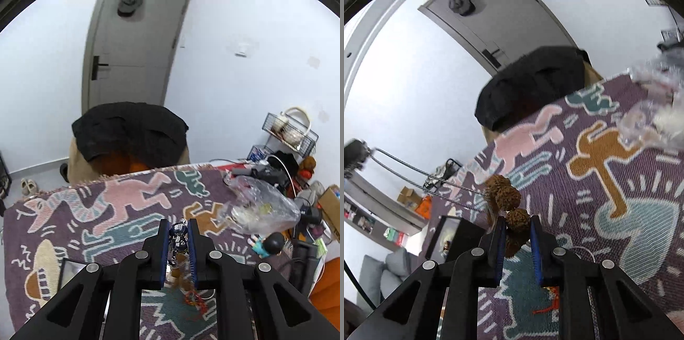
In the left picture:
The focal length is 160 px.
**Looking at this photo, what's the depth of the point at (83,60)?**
40.2 inches

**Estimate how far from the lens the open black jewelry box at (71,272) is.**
9.1 inches

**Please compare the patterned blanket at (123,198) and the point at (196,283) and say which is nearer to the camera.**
the point at (196,283)

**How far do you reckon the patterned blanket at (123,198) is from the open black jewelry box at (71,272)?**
9.9 inches

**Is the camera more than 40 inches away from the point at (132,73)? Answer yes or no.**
yes

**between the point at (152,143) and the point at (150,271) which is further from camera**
the point at (152,143)

